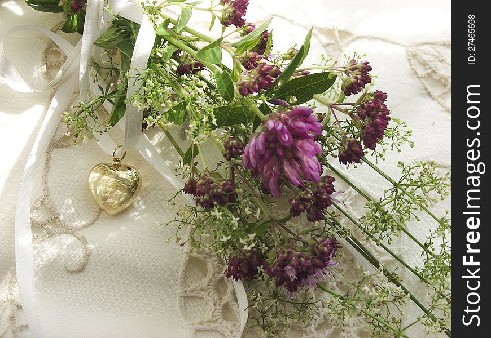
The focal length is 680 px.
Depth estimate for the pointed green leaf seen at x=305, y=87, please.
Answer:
Close to 234 millimeters.
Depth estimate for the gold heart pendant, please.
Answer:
Close to 274 millimeters.
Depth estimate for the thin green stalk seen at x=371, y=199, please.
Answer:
Close to 269 millimeters.
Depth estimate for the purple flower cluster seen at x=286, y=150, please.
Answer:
Close to 215 millimeters.
